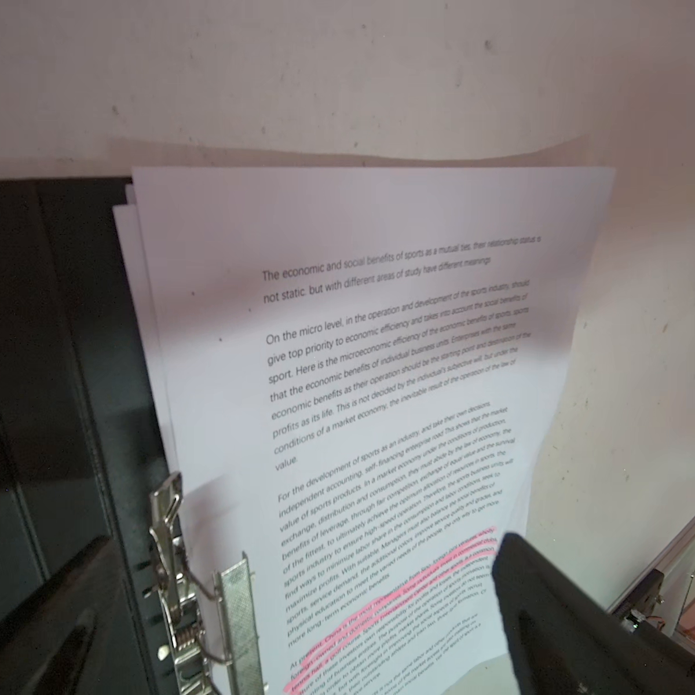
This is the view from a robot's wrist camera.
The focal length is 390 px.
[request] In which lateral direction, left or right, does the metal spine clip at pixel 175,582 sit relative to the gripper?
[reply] left
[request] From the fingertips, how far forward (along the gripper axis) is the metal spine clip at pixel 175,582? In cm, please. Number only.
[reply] 2.3
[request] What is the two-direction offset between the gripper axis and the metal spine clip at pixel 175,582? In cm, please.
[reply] 4.1 left, then 4.0 down
